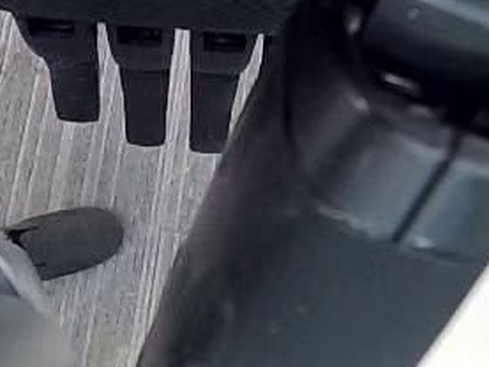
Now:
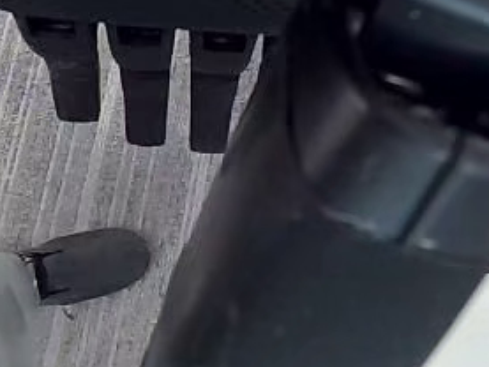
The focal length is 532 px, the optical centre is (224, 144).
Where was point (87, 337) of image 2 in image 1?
[65, 312]
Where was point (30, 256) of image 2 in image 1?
[7, 233]
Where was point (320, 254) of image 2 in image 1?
on the gripper
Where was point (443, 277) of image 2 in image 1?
on the gripper
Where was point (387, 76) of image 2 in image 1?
on the gripper
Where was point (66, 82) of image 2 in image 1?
on the gripper
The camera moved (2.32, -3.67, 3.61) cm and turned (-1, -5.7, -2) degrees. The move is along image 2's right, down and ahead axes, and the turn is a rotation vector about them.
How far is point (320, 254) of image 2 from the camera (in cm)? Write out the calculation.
Match in image 1: it moves with the camera, so can't triangulate
Depth ~ 5.8 cm
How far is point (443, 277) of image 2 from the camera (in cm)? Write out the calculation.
Match in image 1: it moves with the camera, so can't triangulate
Depth ~ 5.6 cm
